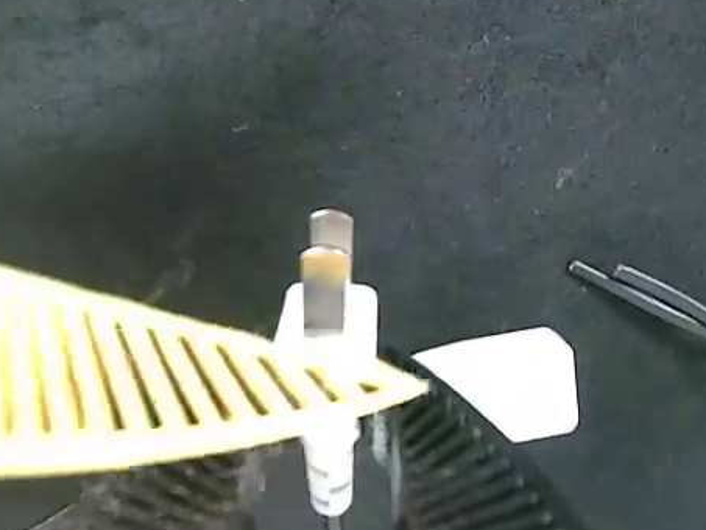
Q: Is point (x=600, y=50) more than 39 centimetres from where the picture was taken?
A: nope
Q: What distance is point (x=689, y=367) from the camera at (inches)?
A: 9.3 inches
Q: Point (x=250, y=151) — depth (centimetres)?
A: 20.6 centimetres
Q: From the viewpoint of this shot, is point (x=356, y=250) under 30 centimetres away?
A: yep
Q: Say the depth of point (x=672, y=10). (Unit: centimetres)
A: 20.6 centimetres
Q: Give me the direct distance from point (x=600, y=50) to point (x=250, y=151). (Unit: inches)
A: 4.2 inches
